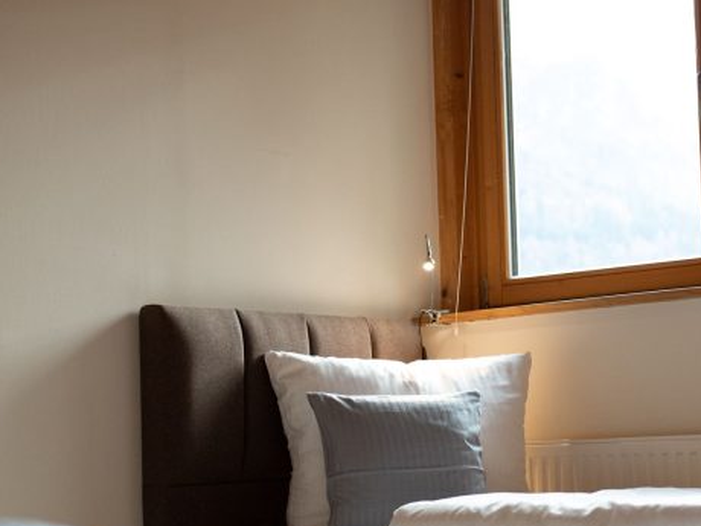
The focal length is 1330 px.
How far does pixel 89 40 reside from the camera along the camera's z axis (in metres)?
3.25

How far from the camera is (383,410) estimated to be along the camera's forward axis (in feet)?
9.78

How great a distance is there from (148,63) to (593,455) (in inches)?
59.4

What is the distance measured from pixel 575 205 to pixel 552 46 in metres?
0.48

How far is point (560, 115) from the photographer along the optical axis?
3.90 metres

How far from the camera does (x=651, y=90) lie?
12.2ft

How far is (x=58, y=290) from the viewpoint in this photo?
3094mm

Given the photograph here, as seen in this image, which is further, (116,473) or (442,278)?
(442,278)

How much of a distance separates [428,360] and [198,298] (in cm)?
64

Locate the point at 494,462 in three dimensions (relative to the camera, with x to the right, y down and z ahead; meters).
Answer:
(0.36, 0.49, 3.24)

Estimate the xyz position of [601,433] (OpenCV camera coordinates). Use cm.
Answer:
(68, 46, 354)

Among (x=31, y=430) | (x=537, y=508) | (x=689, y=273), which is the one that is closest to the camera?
(x=537, y=508)

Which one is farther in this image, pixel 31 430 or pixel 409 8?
pixel 409 8

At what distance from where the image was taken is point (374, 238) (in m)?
3.84

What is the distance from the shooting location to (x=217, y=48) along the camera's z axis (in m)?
3.52

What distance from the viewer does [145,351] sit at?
3191mm

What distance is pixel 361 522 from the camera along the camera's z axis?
2858 mm

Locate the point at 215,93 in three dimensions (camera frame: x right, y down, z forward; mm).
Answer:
(-341, -431, 3502)

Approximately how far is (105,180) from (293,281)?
0.61 m

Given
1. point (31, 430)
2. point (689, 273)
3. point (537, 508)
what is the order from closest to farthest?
point (537, 508) < point (31, 430) < point (689, 273)

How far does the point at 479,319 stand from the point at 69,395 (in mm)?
1274

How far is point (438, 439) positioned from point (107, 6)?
131 cm

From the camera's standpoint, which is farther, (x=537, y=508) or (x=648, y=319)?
(x=648, y=319)
